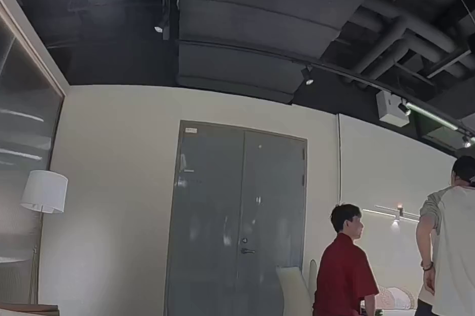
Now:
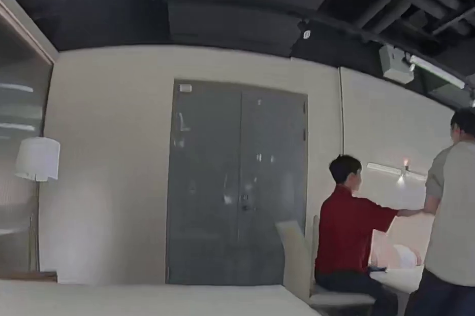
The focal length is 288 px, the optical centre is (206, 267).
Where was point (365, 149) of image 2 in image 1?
[360, 193]
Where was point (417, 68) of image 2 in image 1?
[412, 113]
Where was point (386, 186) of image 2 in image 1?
[381, 230]
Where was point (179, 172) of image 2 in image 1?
[181, 213]
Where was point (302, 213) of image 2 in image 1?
[299, 257]
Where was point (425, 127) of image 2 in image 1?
[418, 170]
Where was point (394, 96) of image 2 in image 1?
[389, 141]
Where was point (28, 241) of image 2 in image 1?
[30, 272]
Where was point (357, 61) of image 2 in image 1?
[355, 108]
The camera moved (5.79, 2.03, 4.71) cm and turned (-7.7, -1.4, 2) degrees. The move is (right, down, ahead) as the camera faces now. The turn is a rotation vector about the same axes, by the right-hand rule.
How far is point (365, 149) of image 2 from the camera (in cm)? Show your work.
Match in image 1: (360, 193)
Lens distortion: too large to triangulate
Depth ≈ 277.5 cm
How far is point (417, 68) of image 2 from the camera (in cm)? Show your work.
Match in image 1: (412, 113)
Lens distortion: too large to triangulate
Depth ≈ 265.2 cm
